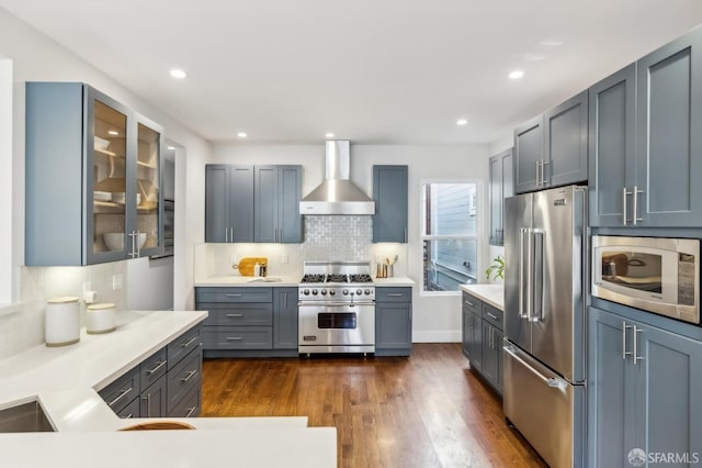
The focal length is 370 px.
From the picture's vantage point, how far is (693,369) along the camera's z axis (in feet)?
4.99

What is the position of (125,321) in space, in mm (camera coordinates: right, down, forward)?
(-1606, 621, 2645)

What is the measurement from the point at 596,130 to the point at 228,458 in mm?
2331

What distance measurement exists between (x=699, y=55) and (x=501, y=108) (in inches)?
82.4

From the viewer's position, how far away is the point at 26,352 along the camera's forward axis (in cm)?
202

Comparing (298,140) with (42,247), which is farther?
(298,140)

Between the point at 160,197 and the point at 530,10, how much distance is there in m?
2.73

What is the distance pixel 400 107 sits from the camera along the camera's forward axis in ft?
11.4

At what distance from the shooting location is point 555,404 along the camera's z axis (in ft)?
7.48

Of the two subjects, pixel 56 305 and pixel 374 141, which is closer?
pixel 56 305

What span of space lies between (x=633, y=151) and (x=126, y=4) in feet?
8.65

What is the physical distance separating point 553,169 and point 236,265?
158 inches

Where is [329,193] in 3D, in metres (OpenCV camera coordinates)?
(-0.27, -0.51, 4.75)

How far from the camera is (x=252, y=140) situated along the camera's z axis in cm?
485

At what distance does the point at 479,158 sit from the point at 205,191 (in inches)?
146

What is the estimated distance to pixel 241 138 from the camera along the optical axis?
480 cm

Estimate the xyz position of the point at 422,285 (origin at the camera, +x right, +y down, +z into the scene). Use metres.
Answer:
(0.99, 0.71, 5.13)

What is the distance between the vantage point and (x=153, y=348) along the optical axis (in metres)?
2.09

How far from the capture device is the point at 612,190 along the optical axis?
76.8 inches

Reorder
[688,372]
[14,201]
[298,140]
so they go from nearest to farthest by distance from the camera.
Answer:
[688,372] → [14,201] → [298,140]

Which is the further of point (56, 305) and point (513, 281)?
point (513, 281)

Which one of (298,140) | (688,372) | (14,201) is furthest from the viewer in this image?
(298,140)

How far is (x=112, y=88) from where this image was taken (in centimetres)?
287
